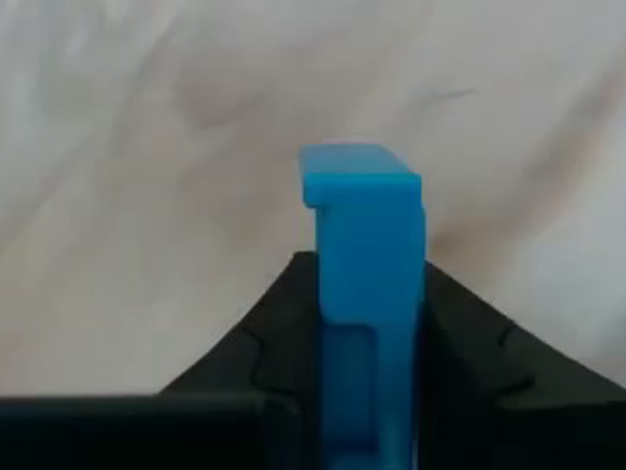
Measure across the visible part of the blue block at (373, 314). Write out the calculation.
Physical span ≈ 1.4 cm
Edge pixels: (321, 318), (420, 311)
Span in the image = √((420 - 321)² + (318 - 311)²) = 99 px
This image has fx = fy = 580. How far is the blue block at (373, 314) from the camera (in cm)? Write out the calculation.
Depth = focal length · physical span / span in the image = 580 · 1.4 / 99 = 8.2 cm
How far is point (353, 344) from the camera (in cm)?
8.0
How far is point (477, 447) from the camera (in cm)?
6.3
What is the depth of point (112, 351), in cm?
14.5
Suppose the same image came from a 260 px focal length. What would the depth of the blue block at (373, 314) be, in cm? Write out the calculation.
Depth = focal length · physical span / span in the image = 260 · 1.4 / 99 = 3.7 cm
